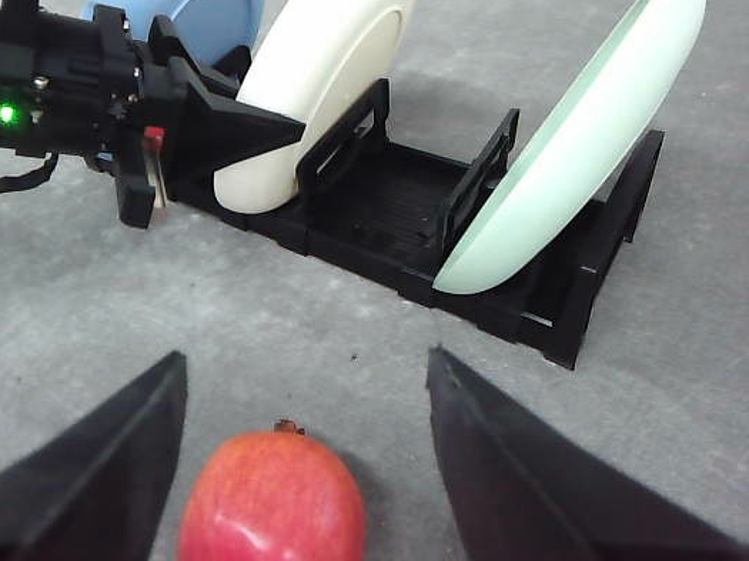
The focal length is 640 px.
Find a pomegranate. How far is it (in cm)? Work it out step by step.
Position in the image: (271, 497)
Edge pixels: (193, 490), (360, 490)
Size in pixels = 360 - 193 = 167 px
Real size ≈ 6.9 cm
Depth = focal length · real size / size in pixels = 640 · 6.9 / 167 = 26.4 cm
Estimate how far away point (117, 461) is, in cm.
8.7
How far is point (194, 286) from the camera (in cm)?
42.6
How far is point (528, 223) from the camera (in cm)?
26.1
